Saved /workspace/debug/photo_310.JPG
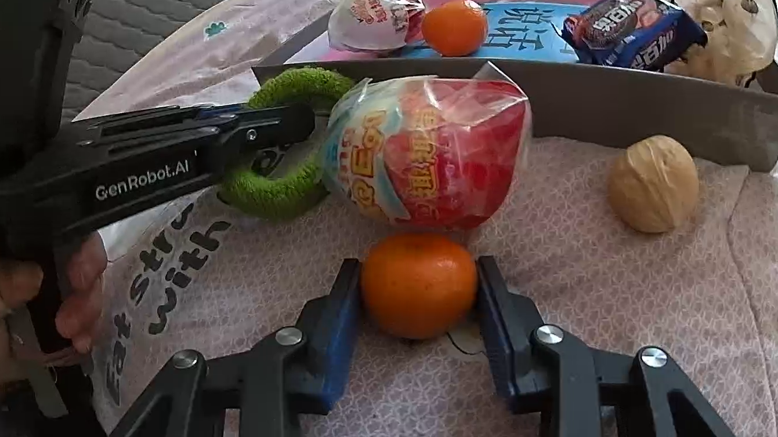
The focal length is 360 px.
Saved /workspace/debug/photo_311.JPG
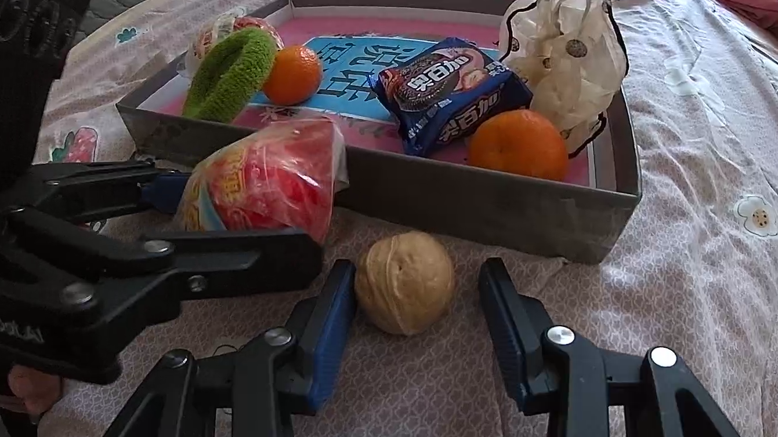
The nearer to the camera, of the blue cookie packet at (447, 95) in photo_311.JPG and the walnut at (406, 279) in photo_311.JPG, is the walnut.
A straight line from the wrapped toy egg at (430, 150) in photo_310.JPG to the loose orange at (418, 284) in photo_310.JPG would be 38 mm long.
